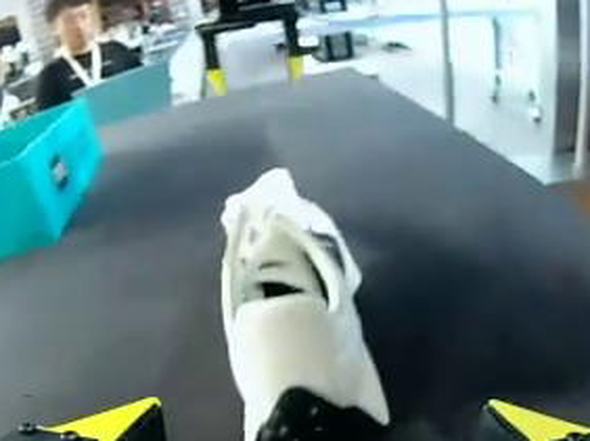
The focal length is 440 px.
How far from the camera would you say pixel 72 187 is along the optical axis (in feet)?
2.223

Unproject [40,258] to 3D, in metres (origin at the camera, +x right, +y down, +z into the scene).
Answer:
(-0.359, 0.049, 0.549)

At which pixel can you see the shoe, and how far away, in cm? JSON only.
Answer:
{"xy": [293, 316], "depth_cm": 20.3}

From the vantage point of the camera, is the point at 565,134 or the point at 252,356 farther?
the point at 565,134

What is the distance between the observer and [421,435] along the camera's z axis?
252mm

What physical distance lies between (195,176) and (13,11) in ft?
21.394

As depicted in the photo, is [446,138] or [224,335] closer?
[224,335]

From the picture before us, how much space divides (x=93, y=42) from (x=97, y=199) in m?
1.350

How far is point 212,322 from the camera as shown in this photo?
38.5cm

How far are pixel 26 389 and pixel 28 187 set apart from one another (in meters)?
0.304

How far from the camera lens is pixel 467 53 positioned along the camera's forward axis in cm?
356.6

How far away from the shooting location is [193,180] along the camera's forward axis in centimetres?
67.3

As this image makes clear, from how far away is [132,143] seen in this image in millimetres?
924

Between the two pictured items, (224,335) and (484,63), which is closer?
(224,335)

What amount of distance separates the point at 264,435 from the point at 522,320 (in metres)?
0.223

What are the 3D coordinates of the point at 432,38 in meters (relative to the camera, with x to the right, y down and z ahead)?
(1.362, -1.867, 4.086)

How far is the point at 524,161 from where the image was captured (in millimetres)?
2015

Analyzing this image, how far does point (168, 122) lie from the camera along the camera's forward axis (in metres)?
1.015
